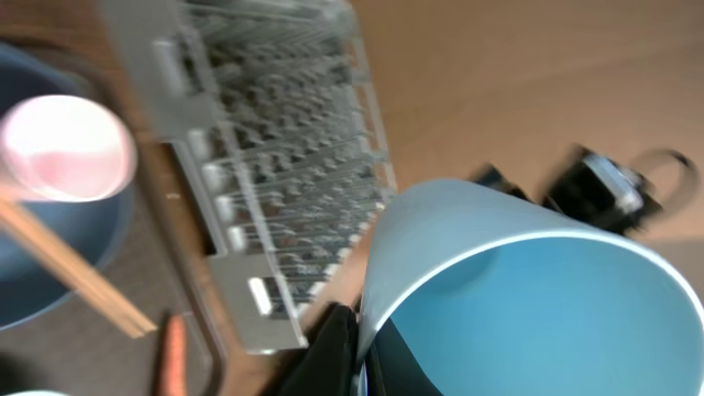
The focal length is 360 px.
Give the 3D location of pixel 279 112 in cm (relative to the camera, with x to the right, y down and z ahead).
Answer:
(-12.8, -14.8, 61.5)

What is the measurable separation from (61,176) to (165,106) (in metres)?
0.163

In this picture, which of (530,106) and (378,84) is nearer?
(530,106)

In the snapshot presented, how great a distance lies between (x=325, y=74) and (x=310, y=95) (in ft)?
0.296

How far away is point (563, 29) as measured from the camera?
712 millimetres

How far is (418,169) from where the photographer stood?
91.2 cm

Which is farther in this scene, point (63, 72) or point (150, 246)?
point (150, 246)

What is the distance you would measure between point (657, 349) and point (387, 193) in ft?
2.650

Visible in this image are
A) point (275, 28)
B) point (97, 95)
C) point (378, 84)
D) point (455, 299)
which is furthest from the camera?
point (378, 84)

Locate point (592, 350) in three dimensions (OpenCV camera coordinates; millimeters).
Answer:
(73, 47, 109)

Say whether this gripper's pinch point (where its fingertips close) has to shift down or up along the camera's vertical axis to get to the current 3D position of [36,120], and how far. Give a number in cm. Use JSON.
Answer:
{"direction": "up", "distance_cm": 8.7}

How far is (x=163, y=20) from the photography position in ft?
1.156

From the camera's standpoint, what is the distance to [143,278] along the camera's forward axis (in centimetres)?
37.9

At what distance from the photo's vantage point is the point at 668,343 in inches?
3.73

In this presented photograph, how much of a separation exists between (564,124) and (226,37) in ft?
2.267

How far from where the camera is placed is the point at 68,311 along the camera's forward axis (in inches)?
12.33

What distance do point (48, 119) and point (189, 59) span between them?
0.497ft

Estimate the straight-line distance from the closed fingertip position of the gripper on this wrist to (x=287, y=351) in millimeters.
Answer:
548

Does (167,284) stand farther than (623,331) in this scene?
Yes

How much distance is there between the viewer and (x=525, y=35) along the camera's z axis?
74.0 centimetres

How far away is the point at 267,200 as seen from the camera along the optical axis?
56.7cm

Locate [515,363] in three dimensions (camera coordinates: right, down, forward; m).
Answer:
(0.052, 0.054, 0.115)

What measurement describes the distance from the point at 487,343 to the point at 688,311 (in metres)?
0.056

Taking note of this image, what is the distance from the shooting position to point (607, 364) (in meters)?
0.106

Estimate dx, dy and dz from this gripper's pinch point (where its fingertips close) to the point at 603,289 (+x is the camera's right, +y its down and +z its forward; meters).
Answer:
(0.076, -0.006, 0.011)

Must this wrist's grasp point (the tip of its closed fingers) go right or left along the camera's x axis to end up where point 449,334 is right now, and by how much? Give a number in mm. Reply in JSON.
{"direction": "right", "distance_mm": 36}

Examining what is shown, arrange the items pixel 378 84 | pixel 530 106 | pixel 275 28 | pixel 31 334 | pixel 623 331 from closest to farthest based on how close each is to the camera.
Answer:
pixel 623 331, pixel 31 334, pixel 275 28, pixel 530 106, pixel 378 84
